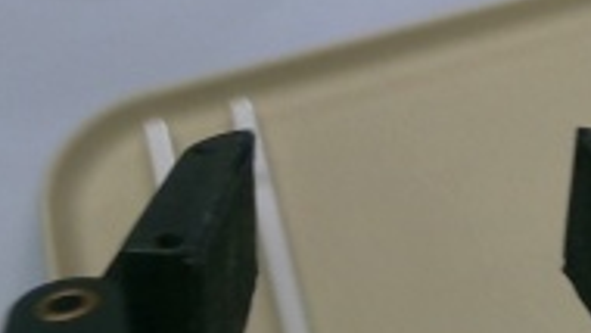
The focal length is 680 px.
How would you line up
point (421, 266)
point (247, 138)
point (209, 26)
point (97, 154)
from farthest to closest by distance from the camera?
1. point (209, 26)
2. point (97, 154)
3. point (421, 266)
4. point (247, 138)

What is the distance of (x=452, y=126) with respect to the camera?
0.21 meters

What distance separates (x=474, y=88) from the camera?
0.729 feet

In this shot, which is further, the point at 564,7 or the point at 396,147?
the point at 564,7

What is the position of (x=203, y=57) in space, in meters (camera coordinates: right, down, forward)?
(-0.032, -0.039, 0.239)

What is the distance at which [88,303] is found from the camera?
69 millimetres

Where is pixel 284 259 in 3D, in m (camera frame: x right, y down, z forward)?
(-0.003, 0.025, 0.185)

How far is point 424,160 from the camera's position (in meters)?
0.20

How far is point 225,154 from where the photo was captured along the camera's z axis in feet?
0.31

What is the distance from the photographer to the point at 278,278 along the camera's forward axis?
0.18 metres

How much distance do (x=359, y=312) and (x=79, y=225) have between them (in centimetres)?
8.0

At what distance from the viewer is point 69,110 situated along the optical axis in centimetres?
22.5

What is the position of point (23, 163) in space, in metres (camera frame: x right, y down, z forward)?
(-0.083, -0.001, 0.212)

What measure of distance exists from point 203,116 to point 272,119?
0.85 inches

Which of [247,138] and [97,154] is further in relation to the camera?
[97,154]

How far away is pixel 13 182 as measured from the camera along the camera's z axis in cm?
20.7

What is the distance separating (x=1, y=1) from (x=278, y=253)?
6.18 inches

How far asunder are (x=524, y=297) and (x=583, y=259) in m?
0.09

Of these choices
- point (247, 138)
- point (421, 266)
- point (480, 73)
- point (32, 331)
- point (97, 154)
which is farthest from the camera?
point (480, 73)

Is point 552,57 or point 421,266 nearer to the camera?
point 421,266

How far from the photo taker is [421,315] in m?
0.17
